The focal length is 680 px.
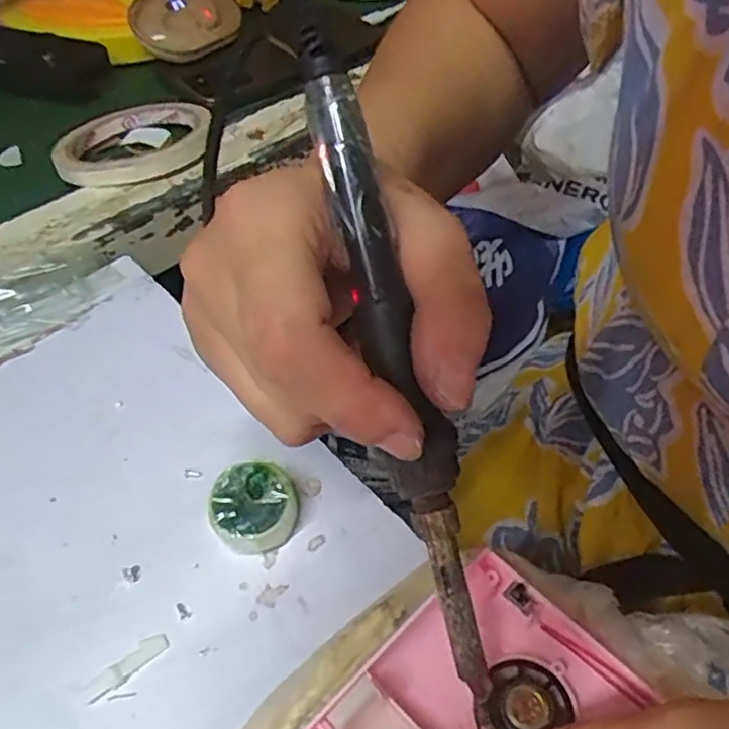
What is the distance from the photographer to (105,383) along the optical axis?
32.1 centimetres

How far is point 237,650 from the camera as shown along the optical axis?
0.245 meters

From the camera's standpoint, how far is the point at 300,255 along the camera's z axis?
0.168m

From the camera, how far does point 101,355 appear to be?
0.333 meters

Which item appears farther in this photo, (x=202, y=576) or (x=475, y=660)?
(x=202, y=576)

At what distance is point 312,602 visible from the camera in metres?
0.255

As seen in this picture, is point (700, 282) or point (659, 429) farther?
point (659, 429)

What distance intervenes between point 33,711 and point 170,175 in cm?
29.0

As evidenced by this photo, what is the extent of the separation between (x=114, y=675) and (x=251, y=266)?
0.162 m

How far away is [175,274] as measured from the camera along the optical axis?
0.428m

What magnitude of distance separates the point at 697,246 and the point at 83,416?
0.259m

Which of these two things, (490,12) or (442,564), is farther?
(490,12)

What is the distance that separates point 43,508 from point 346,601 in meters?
0.132

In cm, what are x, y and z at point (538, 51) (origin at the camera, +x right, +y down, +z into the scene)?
(9.0, -16.1, 35.1)

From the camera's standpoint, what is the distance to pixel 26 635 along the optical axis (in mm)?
248

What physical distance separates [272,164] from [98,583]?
0.908 ft

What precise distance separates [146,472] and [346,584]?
0.100 m

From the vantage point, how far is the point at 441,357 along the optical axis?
17.4 centimetres

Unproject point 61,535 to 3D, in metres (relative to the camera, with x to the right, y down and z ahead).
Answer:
(-0.122, 0.069, 0.274)

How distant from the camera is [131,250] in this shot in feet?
1.298

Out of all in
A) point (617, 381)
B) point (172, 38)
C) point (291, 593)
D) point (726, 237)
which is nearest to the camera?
point (726, 237)

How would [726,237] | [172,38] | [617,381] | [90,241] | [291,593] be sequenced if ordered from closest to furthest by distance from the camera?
[726,237] → [291,593] → [617,381] → [90,241] → [172,38]

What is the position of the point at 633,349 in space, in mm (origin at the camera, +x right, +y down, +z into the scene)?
(121, -7, 306)
